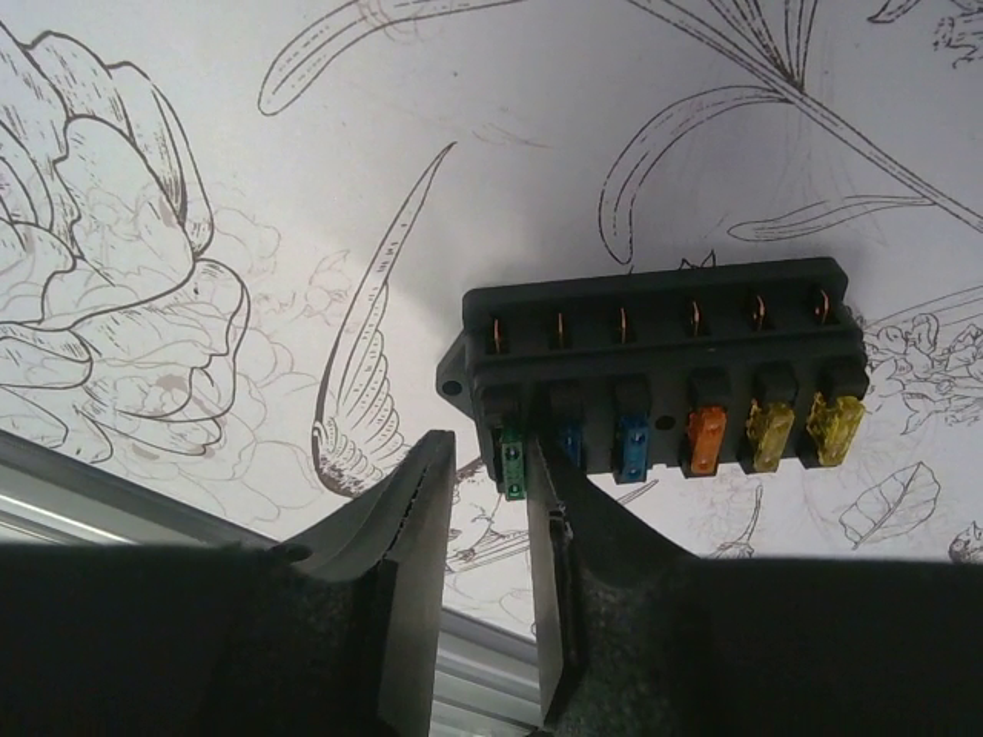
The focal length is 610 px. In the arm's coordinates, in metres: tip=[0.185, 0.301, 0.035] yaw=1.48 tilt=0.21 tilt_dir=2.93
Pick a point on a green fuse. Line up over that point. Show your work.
Green fuse: at (515, 462)
Where the gripper would land: (473, 444)
Offset right in the image ≈ 0.009 m
Offset up in the image ≈ -0.001 m
Image right, in the arm's axes = (cos(yaw), sin(yaw)) = (cos(1.48), sin(1.48)) = (0.091, 0.996)
Image up, in the arm's axes = (-sin(yaw), cos(yaw)) = (-0.996, 0.091)
Move = offset right × image right + offset up × image up = 0.009 × (0.091, 0.996) + (-0.001) × (-0.996, 0.091) = (0.002, 0.009) m
Target = tip + move = (0.185, 0.301) + (0.002, 0.009) = (0.187, 0.310) m
Distance to move = √(0.002² + 0.009²) = 0.009 m
Lined up before moving (within 0.02 m)? 0.009 < 0.02, so yes
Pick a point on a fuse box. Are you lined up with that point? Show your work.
Fuse box: at (661, 329)
Where the gripper would land: (473, 444)
Offset right in the image ≈ 0.045 m
Offset up in the image ≈ 0.025 m
Image right, in the arm's axes = (cos(yaw), sin(yaw)) = (cos(1.48), sin(1.48)) = (0.091, 0.996)
Image up, in the arm's axes = (-sin(yaw), cos(yaw)) = (-0.996, 0.091)
Move = offset right × image right + offset up × image up = 0.045 × (0.091, 0.996) + 0.025 × (-0.996, 0.091) = (-0.021, 0.047) m
Target = tip + move = (0.185, 0.301) + (-0.021, 0.047) = (0.164, 0.348) m
Distance to move = √((-0.021)² + 0.047²) = 0.051 m
Lined up (within 0.02 m)? 0.051 ≥ 0.02, so no
